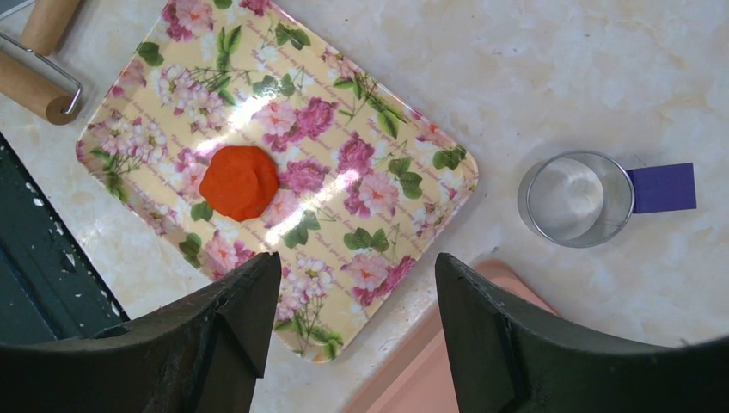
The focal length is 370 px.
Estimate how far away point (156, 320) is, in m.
0.081
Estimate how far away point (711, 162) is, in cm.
27.7
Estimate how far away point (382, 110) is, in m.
0.303
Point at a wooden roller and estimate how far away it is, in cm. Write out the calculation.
Position in the image: (26, 86)
Edge pixels: (24, 106), (43, 77)
Size in the image = √((43 − 24)² + (106 − 77)²) = 35 px
Physical size ≈ 3.0 cm
Distance from the camera = focal length × physical size ÷ size in the image = 370 × 3.0 ÷ 35 = 31.7 cm
